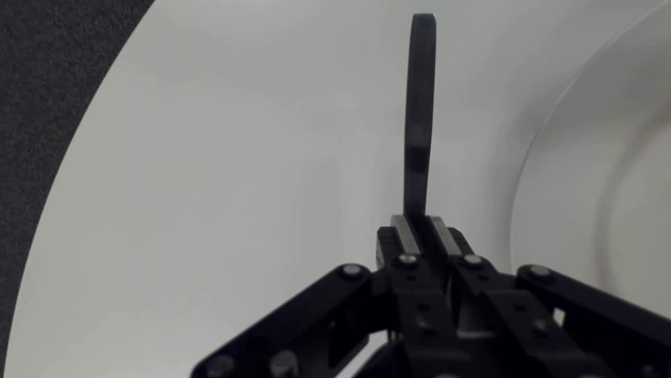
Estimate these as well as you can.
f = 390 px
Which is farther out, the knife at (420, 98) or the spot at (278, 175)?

The spot at (278, 175).

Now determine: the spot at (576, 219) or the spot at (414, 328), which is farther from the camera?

The spot at (576, 219).

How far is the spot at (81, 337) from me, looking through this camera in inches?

12.9 inches.

